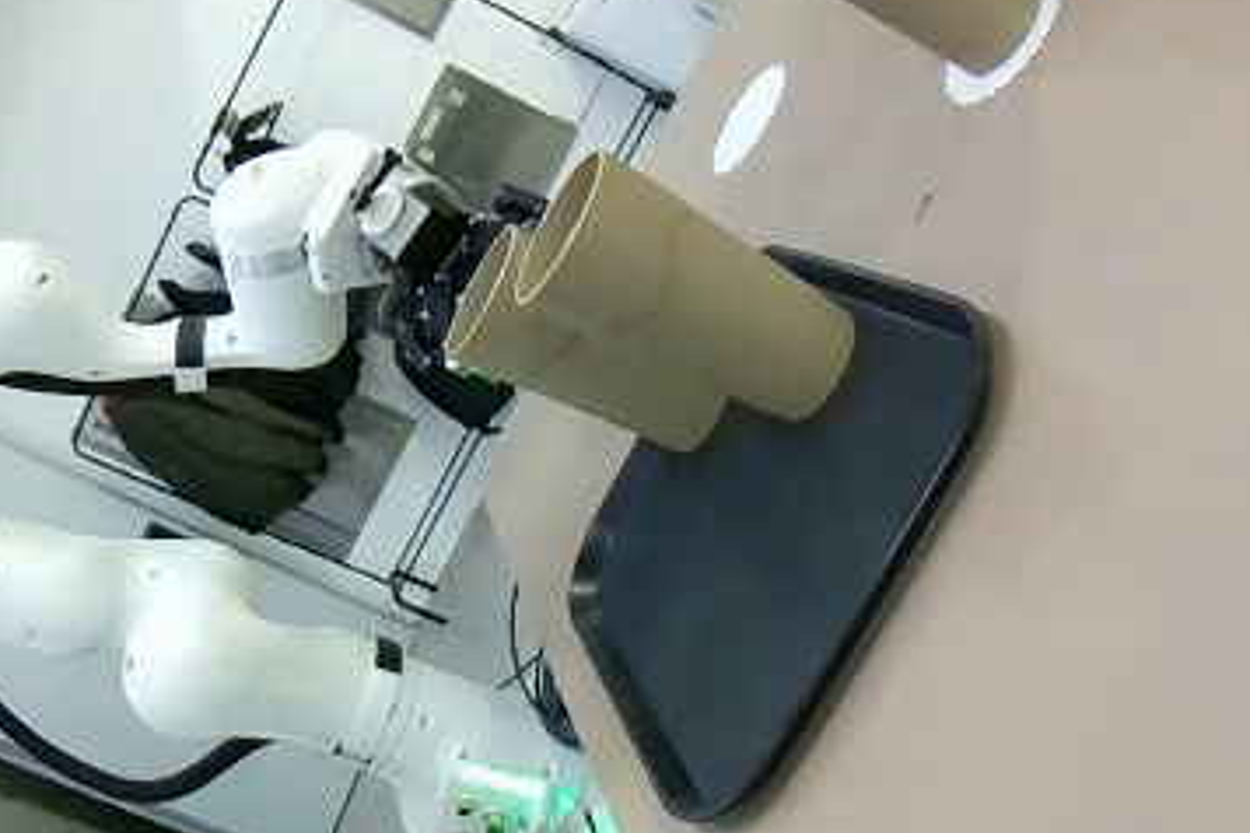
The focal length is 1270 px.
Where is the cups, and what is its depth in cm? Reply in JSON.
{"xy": [684, 309], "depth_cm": 58.5}
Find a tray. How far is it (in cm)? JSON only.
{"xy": [772, 540], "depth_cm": 61.6}
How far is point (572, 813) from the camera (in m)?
1.049
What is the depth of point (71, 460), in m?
4.399
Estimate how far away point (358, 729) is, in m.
1.058
